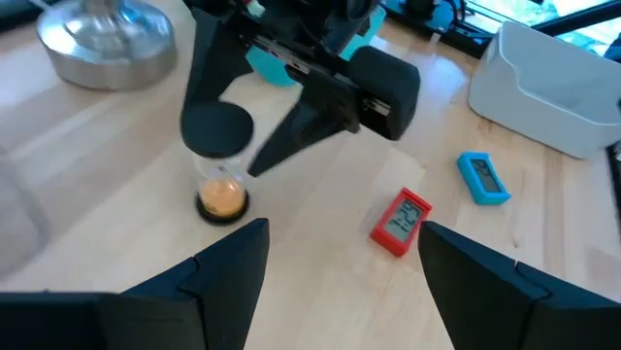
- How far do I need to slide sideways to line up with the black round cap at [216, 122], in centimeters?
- 7.3 centimeters left
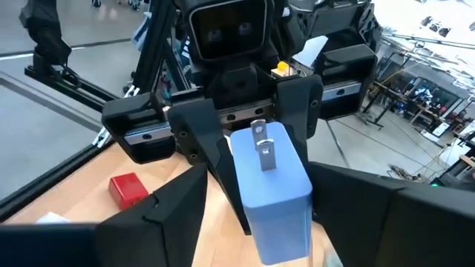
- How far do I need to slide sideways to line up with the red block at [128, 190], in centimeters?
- 19.7 centimeters left
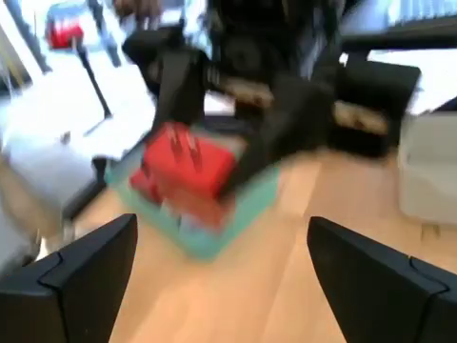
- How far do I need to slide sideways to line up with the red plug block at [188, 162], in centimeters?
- 1.3 centimeters left
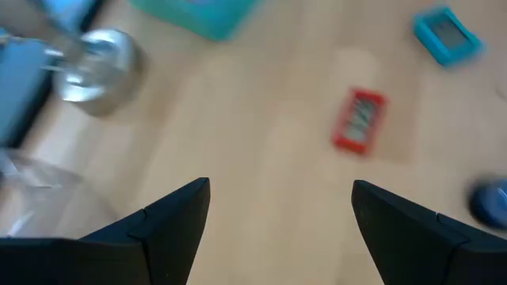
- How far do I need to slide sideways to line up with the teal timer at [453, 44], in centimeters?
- 18.7 centimeters right
